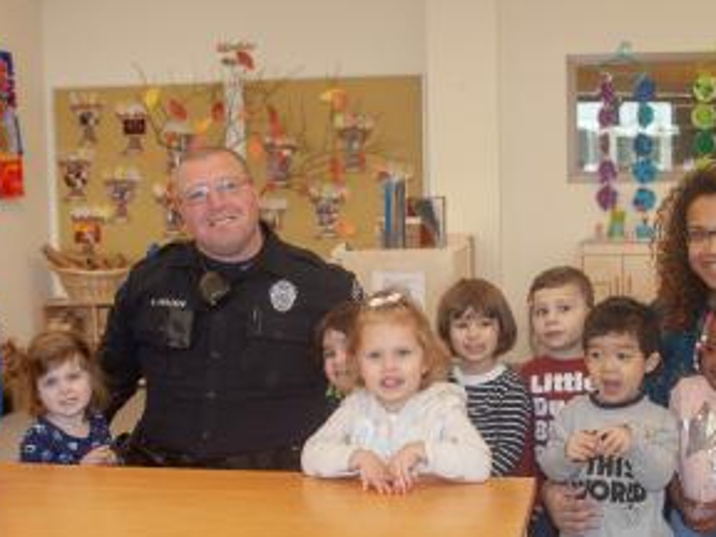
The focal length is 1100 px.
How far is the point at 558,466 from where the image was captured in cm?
225

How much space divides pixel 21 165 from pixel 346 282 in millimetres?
5105

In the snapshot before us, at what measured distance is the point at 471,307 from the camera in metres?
2.50

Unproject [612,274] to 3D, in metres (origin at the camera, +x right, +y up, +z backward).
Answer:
(1.48, -0.04, -6.30)

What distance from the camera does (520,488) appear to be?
6.20 feet

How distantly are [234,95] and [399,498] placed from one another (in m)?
5.74

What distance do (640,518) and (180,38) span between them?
5.79 metres

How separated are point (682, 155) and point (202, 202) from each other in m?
5.03

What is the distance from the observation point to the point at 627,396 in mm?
2264

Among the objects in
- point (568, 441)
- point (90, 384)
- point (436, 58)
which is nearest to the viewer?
point (568, 441)

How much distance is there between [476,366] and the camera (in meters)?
2.52

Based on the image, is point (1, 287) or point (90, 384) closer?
point (90, 384)

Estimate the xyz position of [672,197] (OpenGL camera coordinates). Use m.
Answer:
(0.75, 0.17, -2.60)

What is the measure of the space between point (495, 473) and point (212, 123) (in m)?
5.31

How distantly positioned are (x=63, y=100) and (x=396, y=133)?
230cm

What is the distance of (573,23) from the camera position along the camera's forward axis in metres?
6.92

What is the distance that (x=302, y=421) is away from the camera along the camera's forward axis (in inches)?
102

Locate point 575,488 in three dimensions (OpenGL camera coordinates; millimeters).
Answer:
(468, -473, -2318)

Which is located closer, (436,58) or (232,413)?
(232,413)

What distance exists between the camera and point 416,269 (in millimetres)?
4753

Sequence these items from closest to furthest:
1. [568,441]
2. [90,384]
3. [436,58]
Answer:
[568,441], [90,384], [436,58]

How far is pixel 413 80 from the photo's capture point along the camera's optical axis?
7.07 metres

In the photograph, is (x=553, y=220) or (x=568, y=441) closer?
(x=568, y=441)
